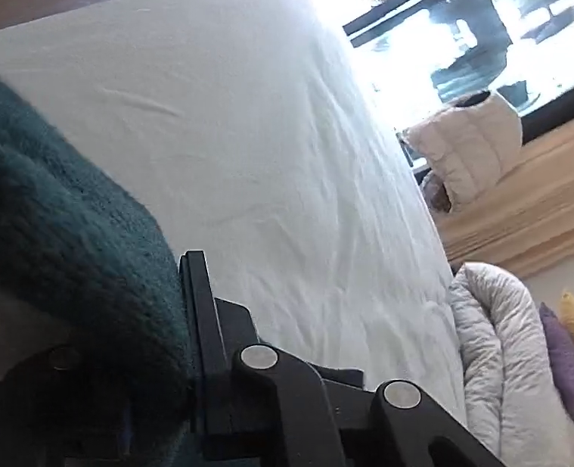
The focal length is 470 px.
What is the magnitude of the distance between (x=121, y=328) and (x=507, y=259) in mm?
2419

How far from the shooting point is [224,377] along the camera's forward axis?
3.29 inches

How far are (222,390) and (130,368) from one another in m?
0.02

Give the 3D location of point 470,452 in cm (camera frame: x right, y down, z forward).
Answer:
(3.1, 3.5, 6.5)

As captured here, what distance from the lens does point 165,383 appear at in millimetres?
78

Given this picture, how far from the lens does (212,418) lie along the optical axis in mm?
75

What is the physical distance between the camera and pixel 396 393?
0.253 feet

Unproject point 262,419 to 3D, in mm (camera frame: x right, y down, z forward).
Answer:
(-3, 32, 77)

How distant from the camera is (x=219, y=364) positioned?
8.6 centimetres

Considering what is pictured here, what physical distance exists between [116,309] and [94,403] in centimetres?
1.8

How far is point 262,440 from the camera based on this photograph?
0.08m

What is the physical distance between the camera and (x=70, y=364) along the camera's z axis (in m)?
0.07

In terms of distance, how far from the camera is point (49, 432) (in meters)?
0.06

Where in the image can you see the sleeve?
[39,203]
